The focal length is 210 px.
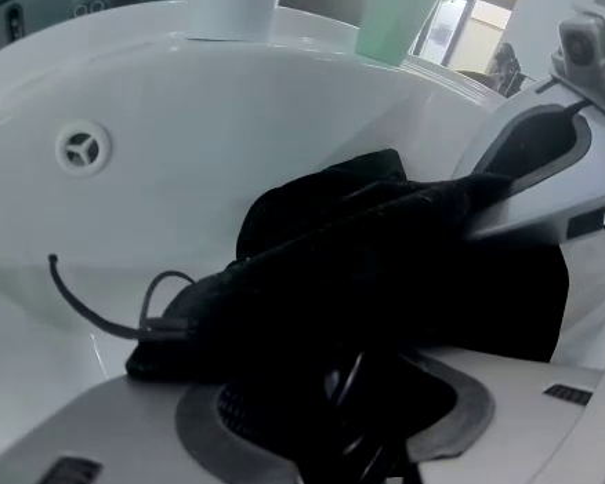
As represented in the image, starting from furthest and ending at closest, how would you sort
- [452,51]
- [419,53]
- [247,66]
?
[419,53]
[452,51]
[247,66]

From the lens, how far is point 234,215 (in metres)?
0.150

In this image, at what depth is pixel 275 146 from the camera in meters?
0.133

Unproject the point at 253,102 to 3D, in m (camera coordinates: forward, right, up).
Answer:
(0.105, -0.030, 0.079)

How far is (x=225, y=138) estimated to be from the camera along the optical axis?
0.110m

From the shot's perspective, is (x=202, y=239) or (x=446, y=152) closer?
(x=202, y=239)

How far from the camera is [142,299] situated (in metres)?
0.130

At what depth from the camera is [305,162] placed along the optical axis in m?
0.157

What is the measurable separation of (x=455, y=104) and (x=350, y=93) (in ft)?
0.411

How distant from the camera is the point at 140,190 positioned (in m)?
0.099

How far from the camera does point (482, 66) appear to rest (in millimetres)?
2249

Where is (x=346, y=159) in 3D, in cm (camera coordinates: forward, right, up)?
(18.0, 3.9, 7.6)

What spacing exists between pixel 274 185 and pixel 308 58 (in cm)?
9.0

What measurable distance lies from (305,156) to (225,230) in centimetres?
8.3

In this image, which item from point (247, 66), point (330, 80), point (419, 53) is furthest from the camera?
point (419, 53)

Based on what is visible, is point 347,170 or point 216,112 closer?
point 216,112

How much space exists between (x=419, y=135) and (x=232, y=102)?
0.644ft

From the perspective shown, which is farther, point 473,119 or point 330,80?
point 473,119

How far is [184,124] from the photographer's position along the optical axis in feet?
0.303

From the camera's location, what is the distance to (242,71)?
0.089 m

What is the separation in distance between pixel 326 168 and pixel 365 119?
56 millimetres

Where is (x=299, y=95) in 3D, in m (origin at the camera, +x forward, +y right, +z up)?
(0.116, -0.004, 0.093)

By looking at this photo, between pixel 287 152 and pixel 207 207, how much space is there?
0.067 m
